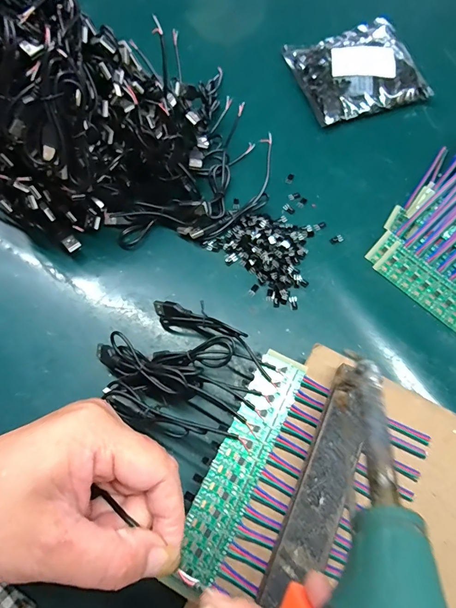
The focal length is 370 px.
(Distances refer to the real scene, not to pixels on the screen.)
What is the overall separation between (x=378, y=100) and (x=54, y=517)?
47.7 cm

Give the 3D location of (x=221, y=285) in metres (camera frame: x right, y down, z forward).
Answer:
(-0.006, -0.017, 0.349)

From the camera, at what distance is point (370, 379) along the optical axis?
0.201 m

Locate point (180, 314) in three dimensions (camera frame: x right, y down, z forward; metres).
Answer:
(-0.041, 0.009, 0.318)

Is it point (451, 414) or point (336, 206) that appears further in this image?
point (336, 206)

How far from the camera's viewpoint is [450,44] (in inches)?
18.04

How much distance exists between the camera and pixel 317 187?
0.391 meters

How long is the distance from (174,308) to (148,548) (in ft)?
0.618

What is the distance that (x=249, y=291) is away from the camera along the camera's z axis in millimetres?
345

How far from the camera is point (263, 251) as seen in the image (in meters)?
0.355

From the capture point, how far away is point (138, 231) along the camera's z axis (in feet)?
1.213

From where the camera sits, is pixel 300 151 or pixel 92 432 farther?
pixel 300 151

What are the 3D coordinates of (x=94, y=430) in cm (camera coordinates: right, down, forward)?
(-5.9, 5.6, 16.4)

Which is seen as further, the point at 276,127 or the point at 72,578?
the point at 276,127

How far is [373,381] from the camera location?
0.657ft

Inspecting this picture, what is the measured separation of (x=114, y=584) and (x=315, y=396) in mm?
171

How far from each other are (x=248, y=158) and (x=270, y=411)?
10.83 inches

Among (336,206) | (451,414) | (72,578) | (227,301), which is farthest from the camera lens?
(336,206)

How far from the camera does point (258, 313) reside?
13.29 inches

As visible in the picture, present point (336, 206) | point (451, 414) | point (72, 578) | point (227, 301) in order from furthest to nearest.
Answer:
point (336, 206), point (227, 301), point (451, 414), point (72, 578)

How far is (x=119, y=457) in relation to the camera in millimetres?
164

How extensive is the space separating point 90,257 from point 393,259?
29.0 centimetres

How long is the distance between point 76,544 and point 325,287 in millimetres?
274
